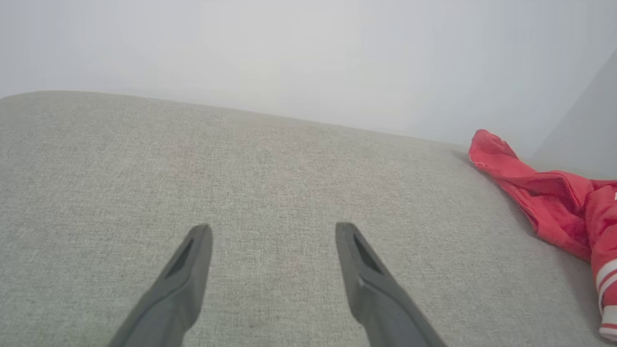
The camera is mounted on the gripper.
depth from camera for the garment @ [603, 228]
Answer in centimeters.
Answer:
28.8cm
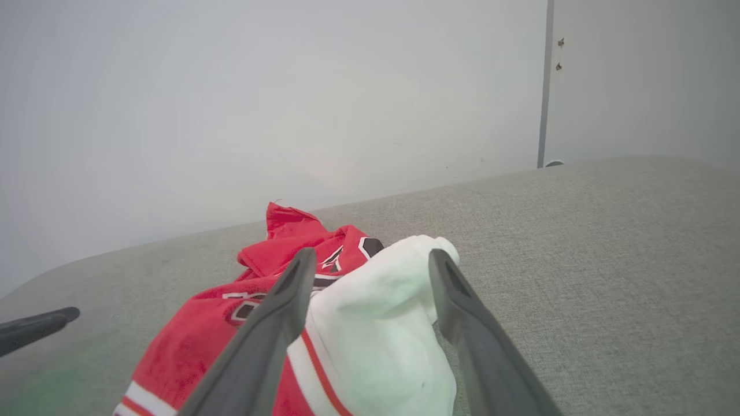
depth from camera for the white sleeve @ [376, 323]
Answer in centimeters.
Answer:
14.4cm
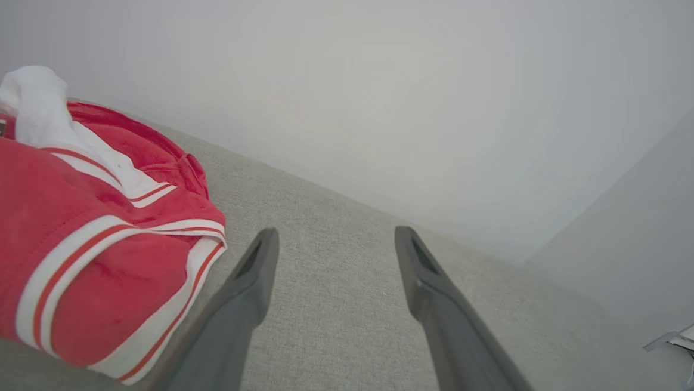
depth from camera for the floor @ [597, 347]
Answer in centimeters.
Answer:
35.4cm
